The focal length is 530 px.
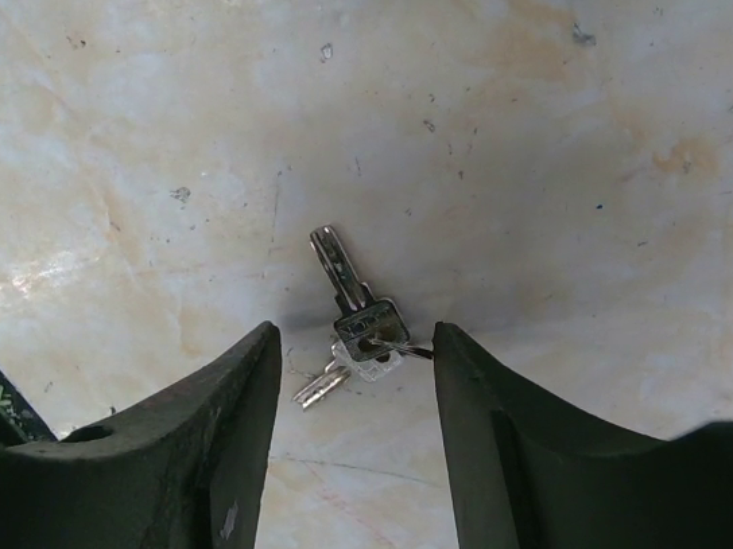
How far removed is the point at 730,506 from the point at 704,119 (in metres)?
0.113

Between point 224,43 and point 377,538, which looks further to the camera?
point 377,538

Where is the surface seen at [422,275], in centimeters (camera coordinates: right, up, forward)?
(1.5, 0.0, 14.4)

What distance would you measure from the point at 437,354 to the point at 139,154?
0.090m

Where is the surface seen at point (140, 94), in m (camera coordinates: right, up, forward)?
(-0.053, 0.042, 0.123)

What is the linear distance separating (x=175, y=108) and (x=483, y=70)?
72mm

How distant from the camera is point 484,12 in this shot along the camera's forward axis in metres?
0.110

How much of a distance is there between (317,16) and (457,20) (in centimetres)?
3.0

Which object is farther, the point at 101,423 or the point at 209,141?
the point at 209,141

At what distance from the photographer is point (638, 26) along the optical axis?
0.110 m

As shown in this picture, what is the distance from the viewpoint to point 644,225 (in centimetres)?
13.4

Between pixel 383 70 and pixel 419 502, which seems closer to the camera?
pixel 383 70

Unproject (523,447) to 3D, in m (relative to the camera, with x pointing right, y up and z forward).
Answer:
(0.020, -0.022, 0.069)

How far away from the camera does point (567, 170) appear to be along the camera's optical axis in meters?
0.127

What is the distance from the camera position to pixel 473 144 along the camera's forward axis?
125 mm

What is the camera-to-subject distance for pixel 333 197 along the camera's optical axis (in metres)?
0.134

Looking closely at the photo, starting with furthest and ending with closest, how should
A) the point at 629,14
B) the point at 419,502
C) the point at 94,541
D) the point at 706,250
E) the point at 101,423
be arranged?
the point at 419,502
the point at 706,250
the point at 629,14
the point at 101,423
the point at 94,541

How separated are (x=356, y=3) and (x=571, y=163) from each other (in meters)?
0.062

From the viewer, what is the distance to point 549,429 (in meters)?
0.075

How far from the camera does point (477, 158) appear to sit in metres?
0.127

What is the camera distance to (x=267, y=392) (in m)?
0.128

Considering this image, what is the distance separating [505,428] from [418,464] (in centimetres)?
11.4

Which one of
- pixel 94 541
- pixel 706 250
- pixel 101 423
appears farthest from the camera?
pixel 706 250
